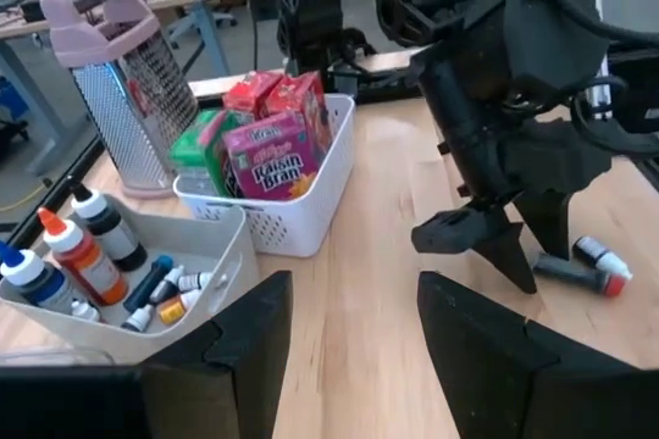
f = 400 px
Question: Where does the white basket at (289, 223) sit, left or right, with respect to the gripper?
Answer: Left!

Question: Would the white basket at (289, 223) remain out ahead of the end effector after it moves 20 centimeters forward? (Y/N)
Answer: Y

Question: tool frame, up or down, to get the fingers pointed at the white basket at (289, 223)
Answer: Go down.

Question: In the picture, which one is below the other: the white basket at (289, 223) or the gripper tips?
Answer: In the picture, the gripper tips are below the white basket at (289, 223).

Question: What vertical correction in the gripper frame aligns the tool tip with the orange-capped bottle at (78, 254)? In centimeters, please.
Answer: It's 9.4 centimeters down in the gripper's frame.

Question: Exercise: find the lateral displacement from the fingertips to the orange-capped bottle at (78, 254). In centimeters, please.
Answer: From here, 23.3 centimeters left.

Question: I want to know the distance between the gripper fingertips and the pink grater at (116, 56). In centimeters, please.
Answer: Estimated at 44.6 centimeters.

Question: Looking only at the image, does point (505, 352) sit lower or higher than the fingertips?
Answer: In the image, point (505, 352) appears lower than the fingertips.

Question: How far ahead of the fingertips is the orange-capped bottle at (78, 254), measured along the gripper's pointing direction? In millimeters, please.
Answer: Close to 229 millimeters.

